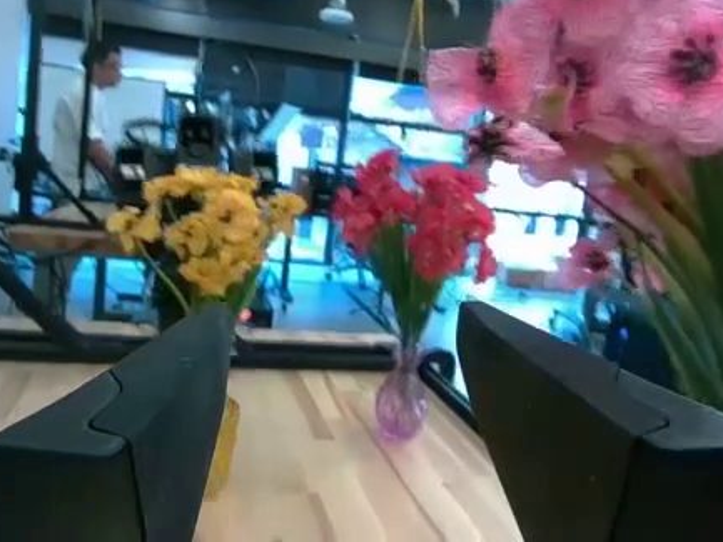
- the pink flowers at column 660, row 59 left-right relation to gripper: right
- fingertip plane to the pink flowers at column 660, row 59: 5.1 cm
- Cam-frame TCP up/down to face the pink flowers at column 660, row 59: up
